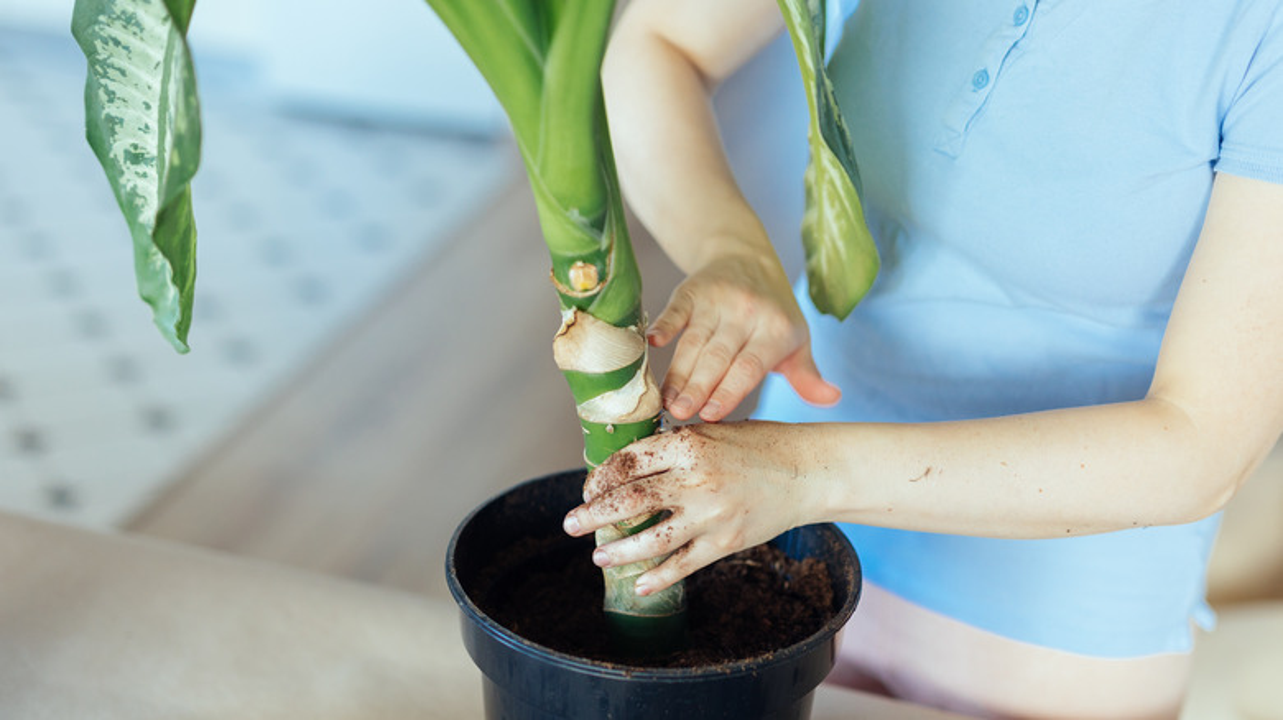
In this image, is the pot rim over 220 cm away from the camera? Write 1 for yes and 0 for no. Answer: 0
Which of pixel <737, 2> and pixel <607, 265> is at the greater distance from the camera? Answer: pixel <737, 2>
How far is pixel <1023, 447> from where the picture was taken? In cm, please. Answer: 109.0 cm
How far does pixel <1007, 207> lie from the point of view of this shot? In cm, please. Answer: 123.3 cm
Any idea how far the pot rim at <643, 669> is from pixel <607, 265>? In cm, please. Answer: 21.6 cm
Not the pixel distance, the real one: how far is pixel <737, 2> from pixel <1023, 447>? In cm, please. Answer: 43.5 cm
